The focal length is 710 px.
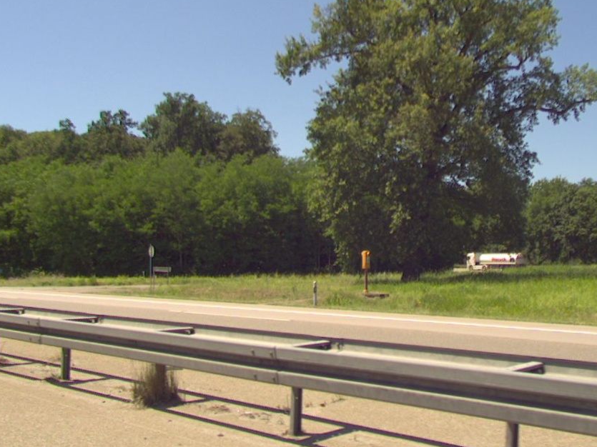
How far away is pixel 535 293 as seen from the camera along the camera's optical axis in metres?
30.9

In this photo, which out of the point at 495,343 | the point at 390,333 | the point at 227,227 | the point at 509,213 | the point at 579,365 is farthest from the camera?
the point at 227,227

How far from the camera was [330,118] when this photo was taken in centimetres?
4325

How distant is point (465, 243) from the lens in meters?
49.7

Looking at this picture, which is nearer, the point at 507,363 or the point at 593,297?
the point at 507,363

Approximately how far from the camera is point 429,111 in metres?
37.1

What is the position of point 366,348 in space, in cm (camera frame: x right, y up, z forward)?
(126, -220, 1285)

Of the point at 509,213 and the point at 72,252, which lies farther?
the point at 72,252

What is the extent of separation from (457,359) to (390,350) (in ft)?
5.20

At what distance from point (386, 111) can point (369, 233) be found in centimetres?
710

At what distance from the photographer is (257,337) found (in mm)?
15131

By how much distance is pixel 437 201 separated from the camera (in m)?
42.6

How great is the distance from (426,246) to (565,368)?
33.2 meters

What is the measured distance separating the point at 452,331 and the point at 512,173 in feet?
86.4

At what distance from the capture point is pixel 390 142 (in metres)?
39.6

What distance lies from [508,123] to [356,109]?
10.1 m

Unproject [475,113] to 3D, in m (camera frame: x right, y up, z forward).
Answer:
(9.86, 5.90, 38.91)

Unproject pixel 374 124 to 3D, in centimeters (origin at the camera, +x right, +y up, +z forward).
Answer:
(433, 543, 4004)

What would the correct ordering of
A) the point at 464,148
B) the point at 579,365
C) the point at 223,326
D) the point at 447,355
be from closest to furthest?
the point at 579,365, the point at 447,355, the point at 223,326, the point at 464,148

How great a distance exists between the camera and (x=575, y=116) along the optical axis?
140ft

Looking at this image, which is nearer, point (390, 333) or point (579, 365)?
point (579, 365)

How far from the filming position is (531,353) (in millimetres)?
12602

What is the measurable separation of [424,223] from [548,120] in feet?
32.1
